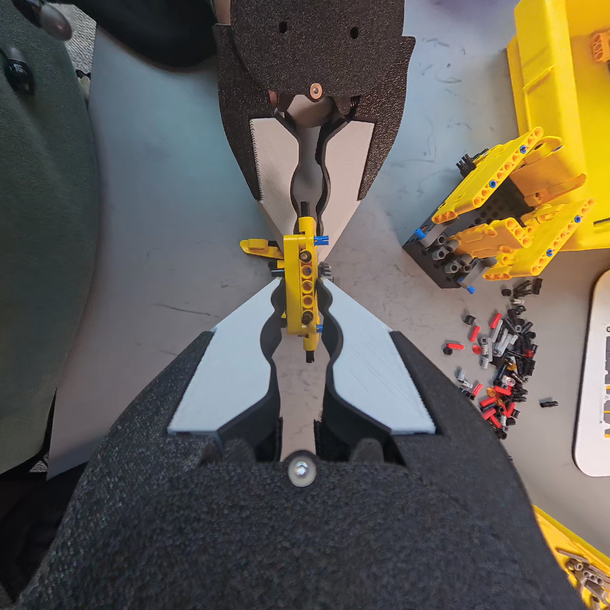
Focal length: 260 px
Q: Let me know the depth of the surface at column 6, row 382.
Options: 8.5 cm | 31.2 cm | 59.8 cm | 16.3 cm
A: 16.3 cm
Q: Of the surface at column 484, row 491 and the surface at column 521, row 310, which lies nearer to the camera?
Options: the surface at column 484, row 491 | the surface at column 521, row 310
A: the surface at column 484, row 491
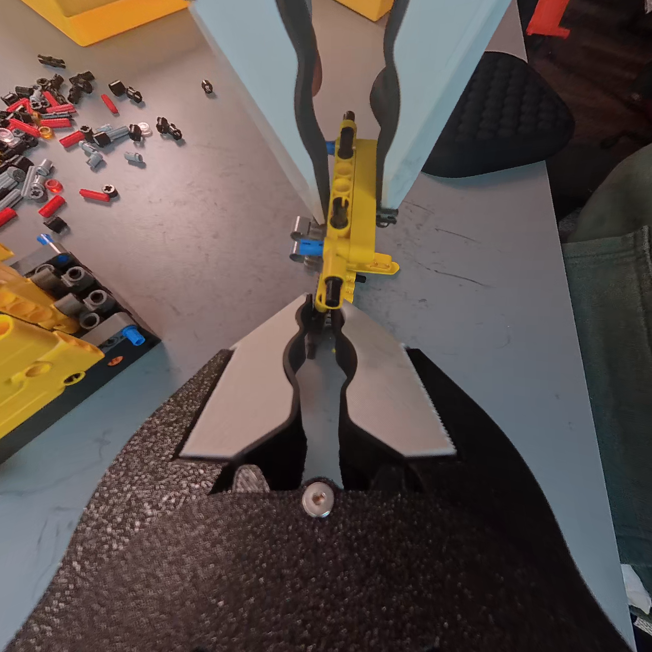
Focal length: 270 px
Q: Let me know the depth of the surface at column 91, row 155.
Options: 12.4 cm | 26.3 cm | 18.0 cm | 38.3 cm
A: 18.0 cm
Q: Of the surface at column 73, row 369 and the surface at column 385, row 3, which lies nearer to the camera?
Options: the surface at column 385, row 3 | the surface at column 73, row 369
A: the surface at column 73, row 369
